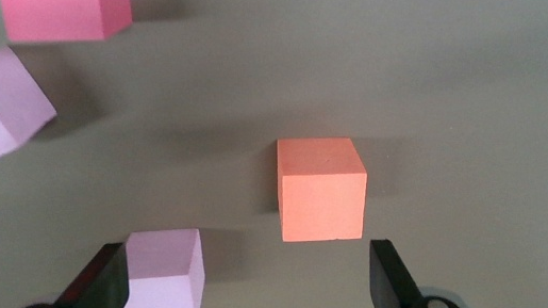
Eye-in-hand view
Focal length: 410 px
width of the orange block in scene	6.4 centimeters
